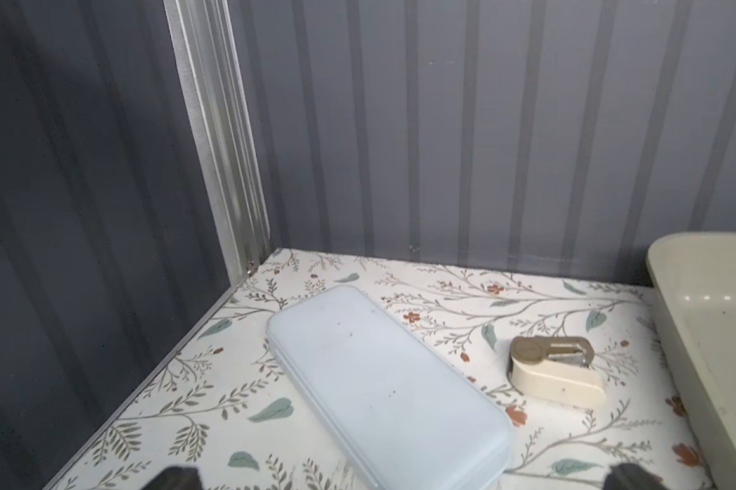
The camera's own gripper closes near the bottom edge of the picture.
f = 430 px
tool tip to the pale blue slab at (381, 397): 0.192 m.
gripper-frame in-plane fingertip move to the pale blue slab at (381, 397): Left by 0.009 m; down by 0.124 m.
